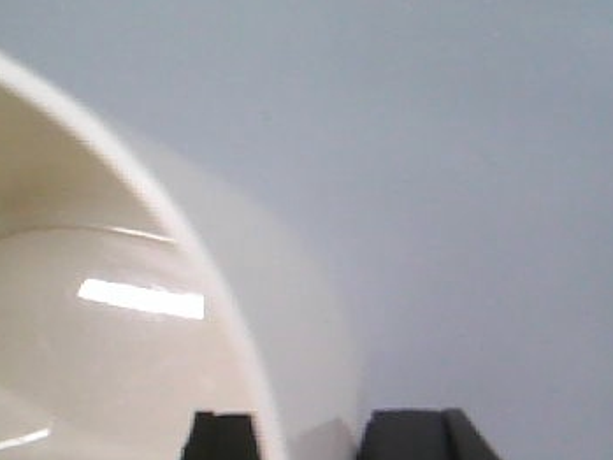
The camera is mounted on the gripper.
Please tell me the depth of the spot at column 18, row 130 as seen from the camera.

14.4 cm

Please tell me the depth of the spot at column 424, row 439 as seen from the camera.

10.9 cm

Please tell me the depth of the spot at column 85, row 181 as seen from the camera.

16.4 cm

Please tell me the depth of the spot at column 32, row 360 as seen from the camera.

17.8 cm

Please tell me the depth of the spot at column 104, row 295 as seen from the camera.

17.8 cm

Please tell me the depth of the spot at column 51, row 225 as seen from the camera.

17.4 cm

